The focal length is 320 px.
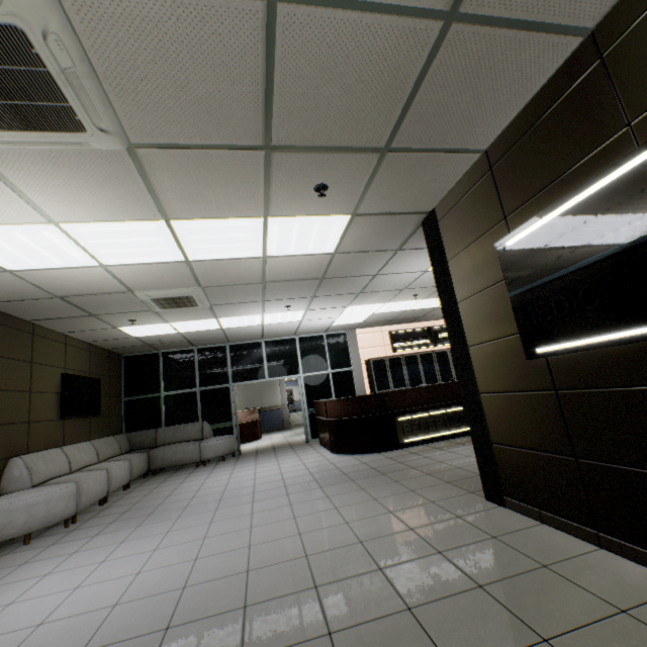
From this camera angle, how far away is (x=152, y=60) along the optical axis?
1.81 metres

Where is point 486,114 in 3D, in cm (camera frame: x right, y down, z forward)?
(129, -165, 256)

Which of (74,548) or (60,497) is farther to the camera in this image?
(60,497)

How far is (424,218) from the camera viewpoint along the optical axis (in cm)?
407

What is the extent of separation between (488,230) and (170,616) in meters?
4.01

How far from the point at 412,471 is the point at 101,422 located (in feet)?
23.8

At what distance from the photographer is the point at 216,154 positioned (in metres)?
2.55

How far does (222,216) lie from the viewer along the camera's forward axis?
3.39 metres

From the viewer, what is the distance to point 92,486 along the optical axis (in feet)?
17.6

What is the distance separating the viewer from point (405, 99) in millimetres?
2311

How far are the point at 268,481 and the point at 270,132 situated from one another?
5339mm

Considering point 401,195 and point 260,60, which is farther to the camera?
point 401,195

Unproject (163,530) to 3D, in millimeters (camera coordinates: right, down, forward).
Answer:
(-1987, 2564, 4012)

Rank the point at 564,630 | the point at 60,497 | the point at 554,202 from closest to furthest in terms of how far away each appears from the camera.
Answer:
the point at 564,630, the point at 554,202, the point at 60,497

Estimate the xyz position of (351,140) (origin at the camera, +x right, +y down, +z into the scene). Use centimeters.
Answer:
(22, -148, 261)

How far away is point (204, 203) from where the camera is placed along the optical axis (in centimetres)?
313

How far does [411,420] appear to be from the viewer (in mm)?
6902

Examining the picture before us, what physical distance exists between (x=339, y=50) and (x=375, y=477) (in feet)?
16.5

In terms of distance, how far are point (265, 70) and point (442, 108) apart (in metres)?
1.34

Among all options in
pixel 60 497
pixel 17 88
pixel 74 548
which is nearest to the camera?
pixel 17 88

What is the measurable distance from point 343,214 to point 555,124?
6.61 feet

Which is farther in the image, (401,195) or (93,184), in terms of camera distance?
(401,195)

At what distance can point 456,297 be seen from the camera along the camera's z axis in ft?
11.9
